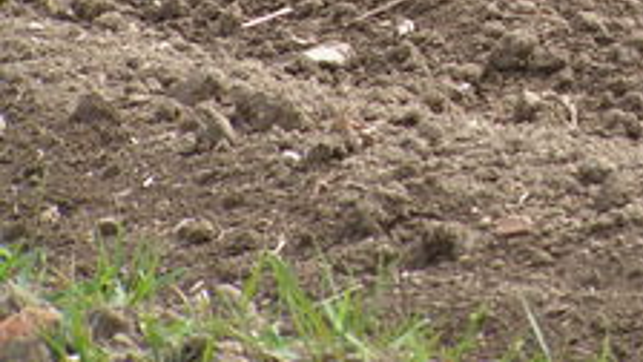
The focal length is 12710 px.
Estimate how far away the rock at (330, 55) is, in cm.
1070.0
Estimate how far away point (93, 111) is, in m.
11.889
